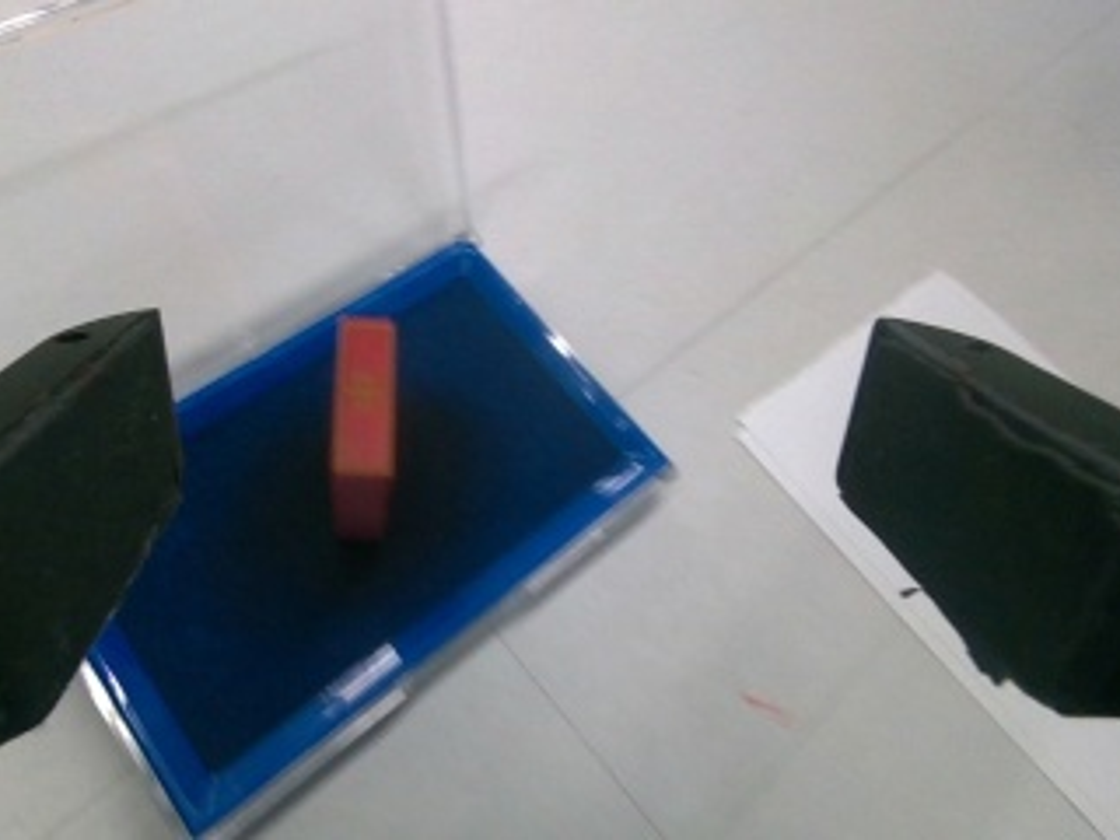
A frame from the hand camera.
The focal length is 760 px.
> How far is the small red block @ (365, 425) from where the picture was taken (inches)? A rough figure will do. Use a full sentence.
The camera sees the small red block @ (365, 425) at a depth of 6 in.
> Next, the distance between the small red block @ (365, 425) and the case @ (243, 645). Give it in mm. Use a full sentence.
The 3D distance between the small red block @ (365, 425) and the case @ (243, 645) comes to 55 mm.
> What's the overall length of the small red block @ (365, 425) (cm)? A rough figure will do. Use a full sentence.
Lengthwise, the small red block @ (365, 425) comes in at around 5 cm.
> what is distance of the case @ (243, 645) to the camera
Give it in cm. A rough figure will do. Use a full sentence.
The z-distance from the camera to the case @ (243, 645) is 16 cm.
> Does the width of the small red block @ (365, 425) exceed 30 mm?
no
